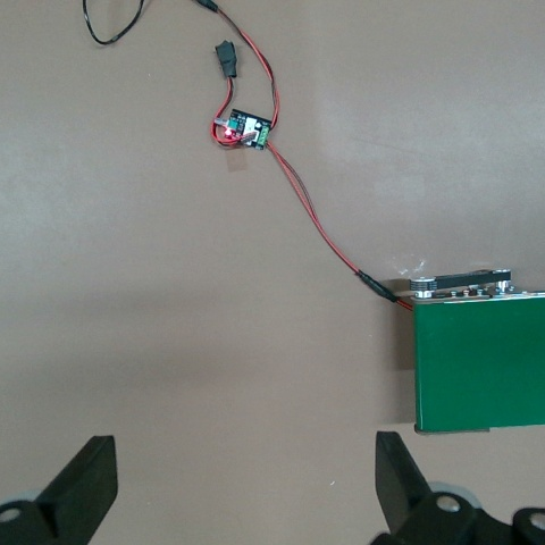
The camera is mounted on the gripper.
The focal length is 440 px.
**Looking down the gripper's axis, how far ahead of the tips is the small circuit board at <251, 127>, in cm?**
approx. 36.7 cm

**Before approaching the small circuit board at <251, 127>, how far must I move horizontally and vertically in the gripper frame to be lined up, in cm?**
left by 1.9 cm, up by 20.5 cm

